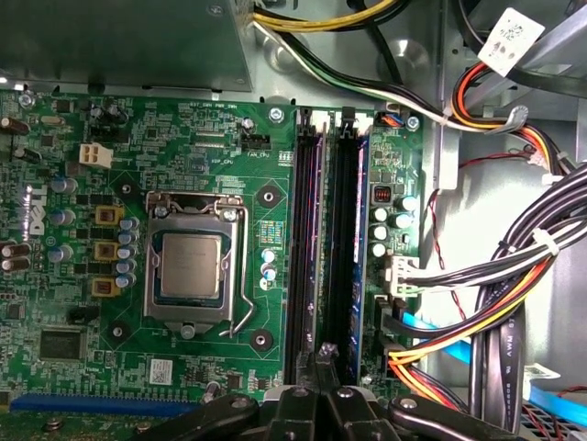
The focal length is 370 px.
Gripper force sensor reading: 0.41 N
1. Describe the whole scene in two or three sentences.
The view looks into an open computer case with a green Dell motherboard. A processor sits in a metal frame to the left of the memory slots, and bundles of coloured cables run down the right side. Dark gripper parts reach in from the bottom edge.
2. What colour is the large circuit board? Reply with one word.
Green
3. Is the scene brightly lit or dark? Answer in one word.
Bright
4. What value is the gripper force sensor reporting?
The gripper force sensor reads 0.41 N.
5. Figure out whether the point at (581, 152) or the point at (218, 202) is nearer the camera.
The point at (581, 152).
